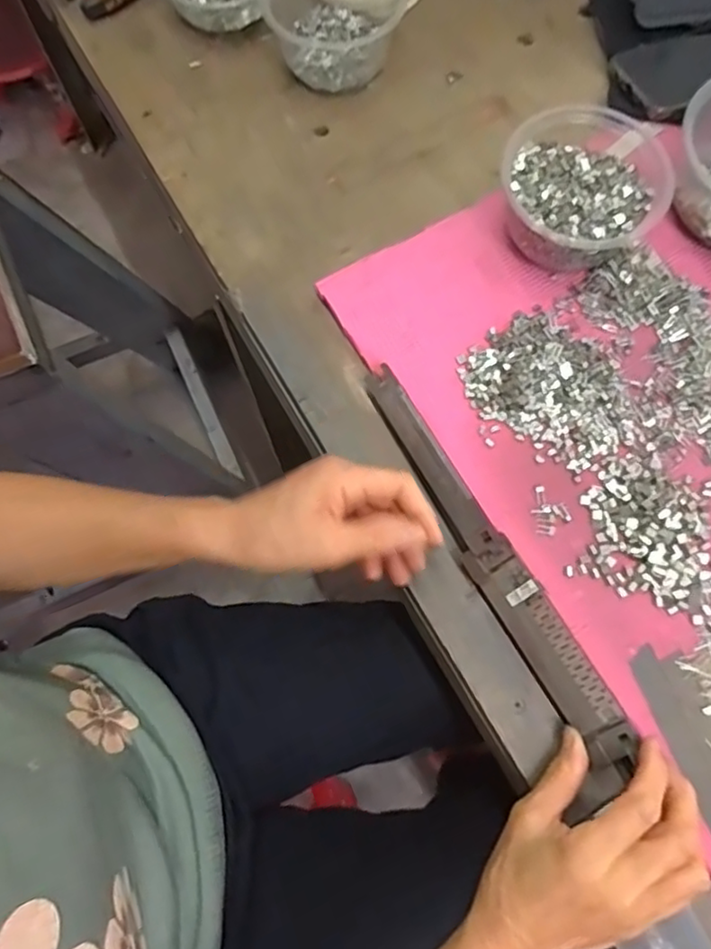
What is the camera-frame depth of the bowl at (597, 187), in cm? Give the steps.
Edges: (501, 185), (675, 185)
Real size across the view ~ 12.6 cm
Apparent size = 675 - 501 = 174 px
Focal length ~ 630 px
Depth = focal length * real size / apparent size = 630 * 12.6 / 174 = 45.6 cm
